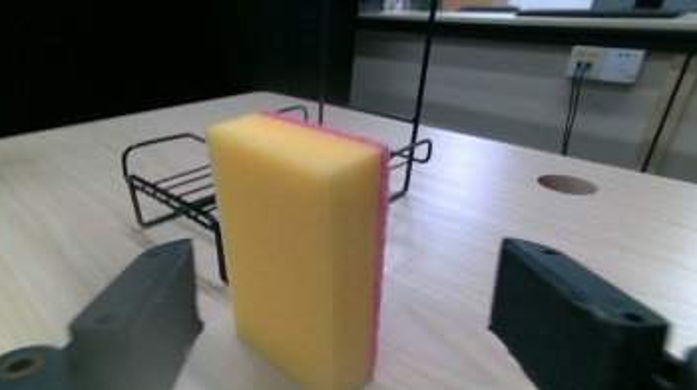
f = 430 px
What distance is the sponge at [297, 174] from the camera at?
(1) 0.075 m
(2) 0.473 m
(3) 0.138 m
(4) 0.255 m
3

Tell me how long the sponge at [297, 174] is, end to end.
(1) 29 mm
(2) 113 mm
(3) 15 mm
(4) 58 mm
2

